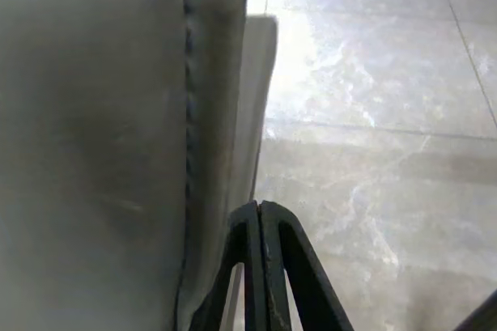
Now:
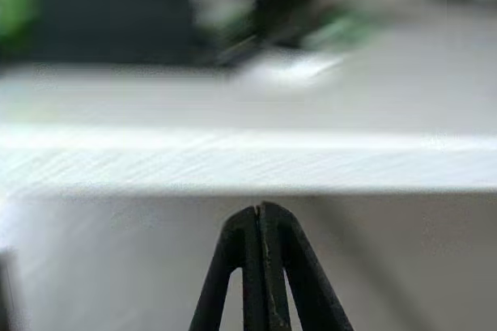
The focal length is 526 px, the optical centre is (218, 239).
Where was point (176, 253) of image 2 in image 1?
[392, 27]
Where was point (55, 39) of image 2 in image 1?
out of view
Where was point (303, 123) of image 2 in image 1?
out of view
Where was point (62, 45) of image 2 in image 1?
out of view
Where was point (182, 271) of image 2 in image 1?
[398, 44]
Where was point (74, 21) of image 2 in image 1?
out of view
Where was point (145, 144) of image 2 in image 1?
out of view
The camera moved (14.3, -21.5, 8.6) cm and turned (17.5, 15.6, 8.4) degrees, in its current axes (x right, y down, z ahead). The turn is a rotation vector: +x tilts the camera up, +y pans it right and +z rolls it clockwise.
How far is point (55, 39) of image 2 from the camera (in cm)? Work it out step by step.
Same point in image 1: out of view, so can't triangulate
Estimated depth: about 44.9 cm
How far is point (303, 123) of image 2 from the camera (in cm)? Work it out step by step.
Same point in image 1: out of view, so can't triangulate
Estimated depth: about 35.5 cm
